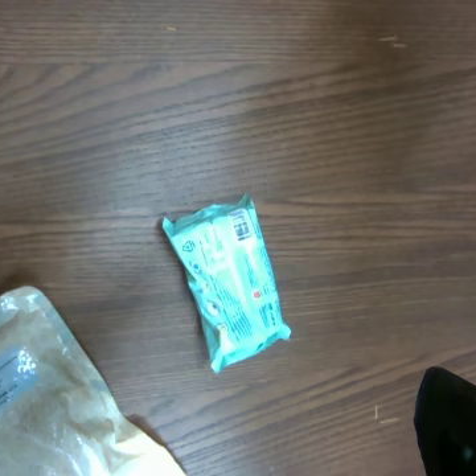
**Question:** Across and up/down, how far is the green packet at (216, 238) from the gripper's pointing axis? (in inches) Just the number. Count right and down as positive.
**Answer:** (+1.0, +3.1)

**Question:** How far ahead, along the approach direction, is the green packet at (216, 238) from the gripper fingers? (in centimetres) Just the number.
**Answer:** 23.9

